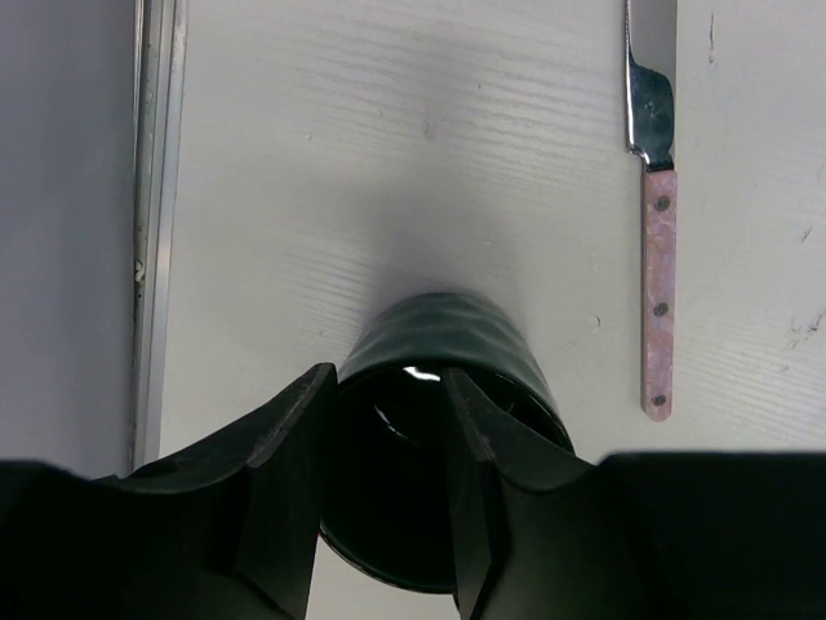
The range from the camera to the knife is 181 mm.
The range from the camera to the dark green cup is 180 mm.
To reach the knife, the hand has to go right.
